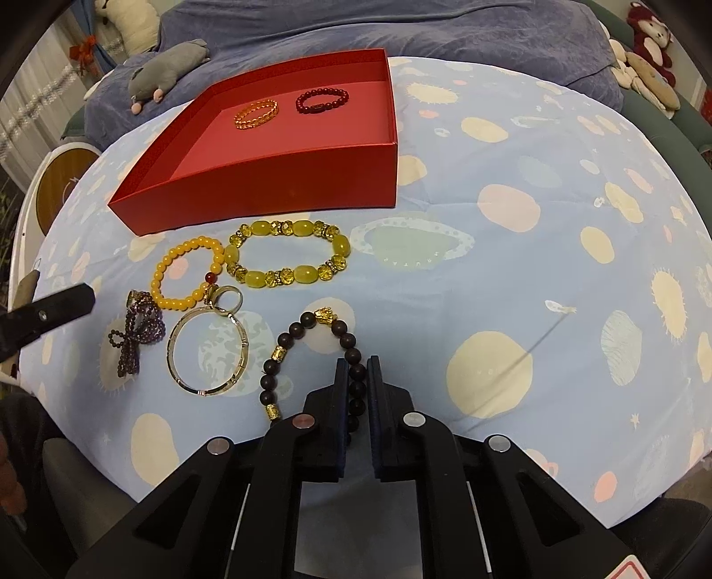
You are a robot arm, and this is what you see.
[request] Is point (380, 436) less than 100 mm from the camera?
[reply] yes
[request] what is distance of point (327, 376) to the camera
Use millimeters. Just the number.
[reply] 132
[request] What's the depth of point (383, 156) in this frame? Use millimeters. Just the number.
[reply] 131
[request] Estimate depth: point (350, 309). Use millimeters. Just the number.
[reply] 145
[request] What depth would a depth sensor at the camera report for point (512, 161)? Use millimeters. Just the number.
[reply] 183
[request] Can you estimate how far point (380, 436) is from point (350, 309)? Use millimeters. Just the number.
[reply] 79
